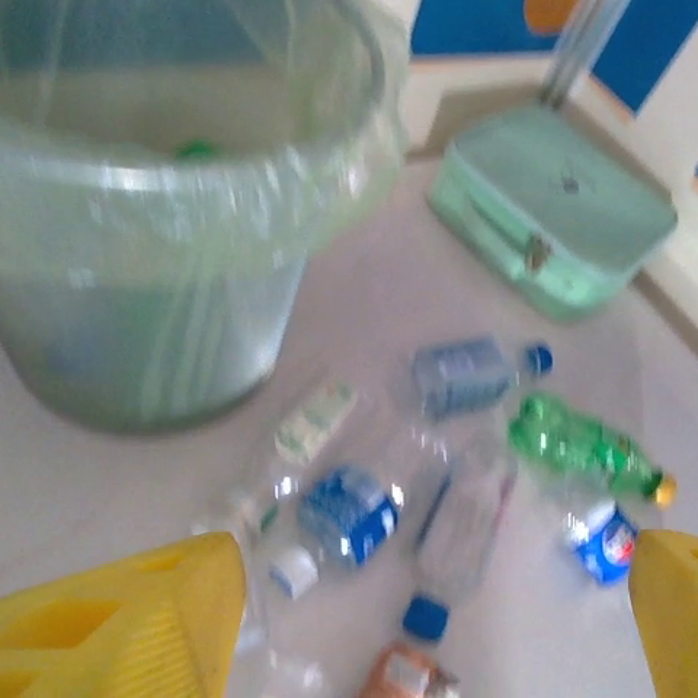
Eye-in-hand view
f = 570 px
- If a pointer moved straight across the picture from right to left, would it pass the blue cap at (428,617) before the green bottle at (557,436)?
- no
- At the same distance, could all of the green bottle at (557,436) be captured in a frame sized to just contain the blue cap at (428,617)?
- no
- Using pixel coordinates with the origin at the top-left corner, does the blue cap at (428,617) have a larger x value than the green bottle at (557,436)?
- no
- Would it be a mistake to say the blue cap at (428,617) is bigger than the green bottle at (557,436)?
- yes
